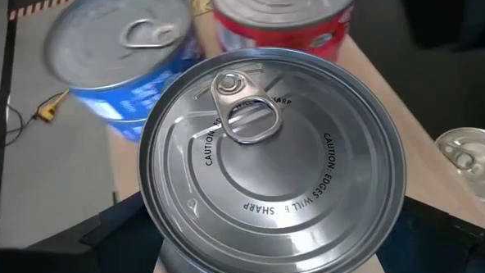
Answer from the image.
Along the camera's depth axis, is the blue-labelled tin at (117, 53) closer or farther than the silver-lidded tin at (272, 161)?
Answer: Farther
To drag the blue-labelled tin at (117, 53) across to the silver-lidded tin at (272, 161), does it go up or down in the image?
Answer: Down
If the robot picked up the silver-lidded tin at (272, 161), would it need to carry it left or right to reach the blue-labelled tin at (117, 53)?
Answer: Left
